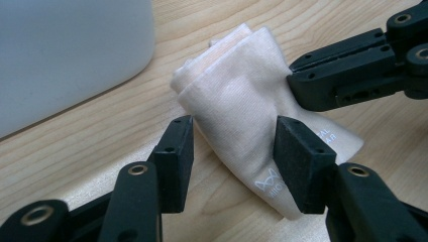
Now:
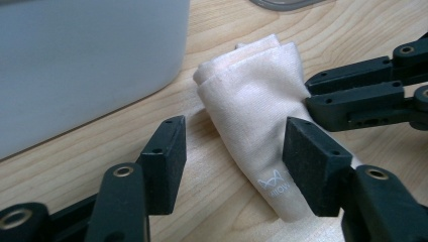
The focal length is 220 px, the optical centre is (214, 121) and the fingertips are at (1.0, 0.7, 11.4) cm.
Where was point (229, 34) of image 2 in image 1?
[206, 20]
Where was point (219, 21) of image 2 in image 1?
[196, 7]
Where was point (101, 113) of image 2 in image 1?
[69, 104]
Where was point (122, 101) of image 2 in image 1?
[90, 91]
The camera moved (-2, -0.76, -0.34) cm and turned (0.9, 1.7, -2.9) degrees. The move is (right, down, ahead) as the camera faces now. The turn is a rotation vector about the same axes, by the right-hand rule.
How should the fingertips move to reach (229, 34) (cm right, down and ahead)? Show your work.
Match in image 1: (206, 20)
Lens distortion: small
With the camera's turn undone = (206, 20) rotated by (-0.9, -1.7, 2.9) degrees = (205, 24)
Shift in x = 205 - 229 = -24 px
Pixels from centre = 205 - 214 = -9 px
Depth = (focal length × move right - pixels from centre × move ahead) / shift = (220 × (-2) - (-9) × (-0.34)) / (-24) = (-440 - 3.06) / (-24) = -443.06 / (-24) = 18.5 cm
Right of the camera = (x - centre x) × depth / focal length = (229 - 214) × 18.5 / 220 = 1.3 cm
Down from the camera = (y - centre y) × depth / focal length = (34 - 121) × 18.5 / 220 = -7.3 cm
From the fingertips = (right, down, depth) - fingertips = (1.3, -7.3, 18.5) - (1.0, 0.7, 11.4) = (0.3, -8.0, 7.1) cm
Between the fingers? no
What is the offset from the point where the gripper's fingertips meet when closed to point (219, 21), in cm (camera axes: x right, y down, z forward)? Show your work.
Match in image 1: (196, 7)
Lens distortion: small
With the camera's turn undone = (196, 7) rotated by (-0.9, -1.7, 2.9) degrees = (195, 10)
Shift in x = 195 - 219 = -24 px
Pixels from centre = 195 - 214 = -19 px
Depth = (focal length × move right - pixels from centre × move ahead) / shift = (220 × (-2) - (-19) × (-0.34)) / (-24) = (-440 - 6.46) / (-24) = -446.46 / (-24) = 18.6 cm
Right of the camera = (x - centre x) × depth / focal length = (219 - 214) × 18.6 / 220 = 0.4 cm
Down from the camera = (y - centre y) × depth / focal length = (21 - 121) × 18.6 / 220 = -8.5 cm
From the fingertips = (right, down, depth) - fingertips = (0.4, -8.5, 18.6) - (1.0, 0.7, 11.4) = (-0.6, -9.2, 7.2) cm
Between the fingers? no
